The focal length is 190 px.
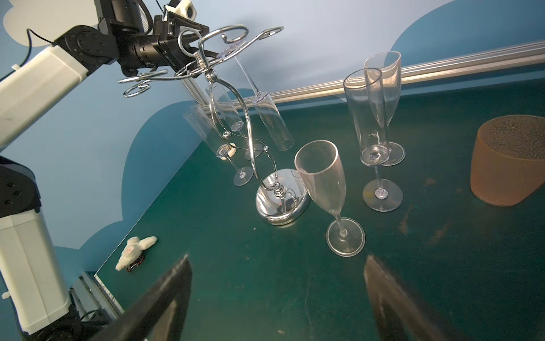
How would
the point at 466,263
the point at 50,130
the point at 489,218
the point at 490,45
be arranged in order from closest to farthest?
the point at 466,263 → the point at 489,218 → the point at 490,45 → the point at 50,130

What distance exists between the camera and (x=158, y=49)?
330 millimetres

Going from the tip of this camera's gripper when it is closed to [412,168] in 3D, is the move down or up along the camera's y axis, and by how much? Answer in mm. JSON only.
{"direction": "up", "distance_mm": 26}

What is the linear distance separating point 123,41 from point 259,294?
0.499 meters

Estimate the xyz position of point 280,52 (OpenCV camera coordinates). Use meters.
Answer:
(0.019, -0.315, 0.623)

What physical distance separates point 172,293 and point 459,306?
35.5 cm

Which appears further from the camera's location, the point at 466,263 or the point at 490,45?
the point at 490,45

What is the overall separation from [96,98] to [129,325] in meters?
0.832

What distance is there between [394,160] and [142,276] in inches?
27.07

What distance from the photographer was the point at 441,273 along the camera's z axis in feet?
0.903

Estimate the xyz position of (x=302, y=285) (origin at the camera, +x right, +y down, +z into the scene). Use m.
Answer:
(0.050, 0.216, 0.338)

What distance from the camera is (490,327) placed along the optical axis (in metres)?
0.228

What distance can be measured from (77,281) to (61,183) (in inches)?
11.62

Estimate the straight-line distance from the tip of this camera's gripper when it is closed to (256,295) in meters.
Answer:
0.331

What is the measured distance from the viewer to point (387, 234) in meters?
0.336

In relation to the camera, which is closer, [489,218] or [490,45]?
[489,218]

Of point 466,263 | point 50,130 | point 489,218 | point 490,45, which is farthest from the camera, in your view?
point 50,130

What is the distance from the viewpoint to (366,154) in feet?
1.027

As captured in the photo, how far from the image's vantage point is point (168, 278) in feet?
0.250

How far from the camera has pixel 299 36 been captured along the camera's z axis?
1.855 feet

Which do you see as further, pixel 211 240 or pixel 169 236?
pixel 169 236

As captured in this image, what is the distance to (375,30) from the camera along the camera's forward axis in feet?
1.590

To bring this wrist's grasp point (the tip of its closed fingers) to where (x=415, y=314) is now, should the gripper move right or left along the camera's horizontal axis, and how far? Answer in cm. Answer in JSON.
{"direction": "right", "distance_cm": 4.6}

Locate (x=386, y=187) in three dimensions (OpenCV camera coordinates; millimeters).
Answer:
(228, 61, 388)

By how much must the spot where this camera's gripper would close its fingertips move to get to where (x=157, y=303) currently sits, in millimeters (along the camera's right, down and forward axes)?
(-41, 0, -25)

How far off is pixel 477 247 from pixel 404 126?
27.7 cm

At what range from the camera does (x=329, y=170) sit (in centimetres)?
21.4
